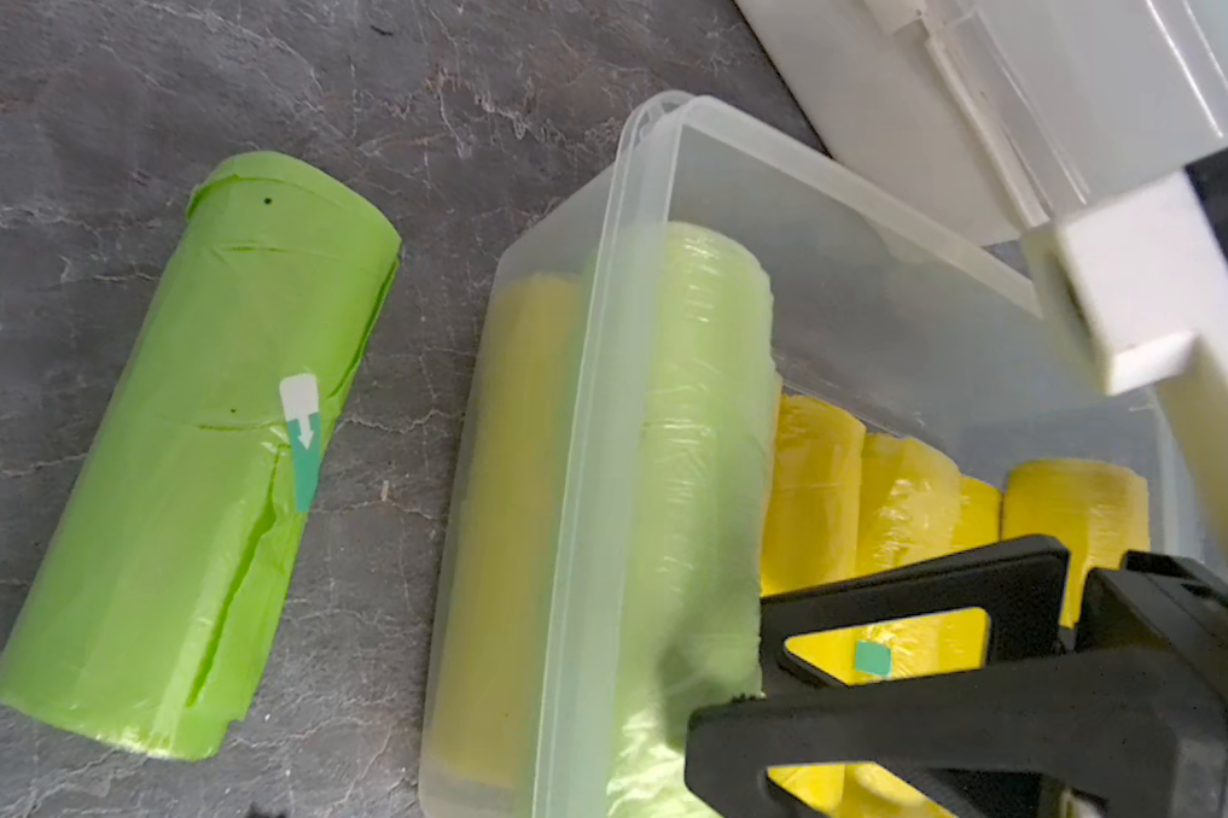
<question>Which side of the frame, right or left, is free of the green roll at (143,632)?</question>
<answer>Right.</answer>
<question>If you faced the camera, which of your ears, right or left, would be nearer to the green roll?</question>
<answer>Right.</answer>
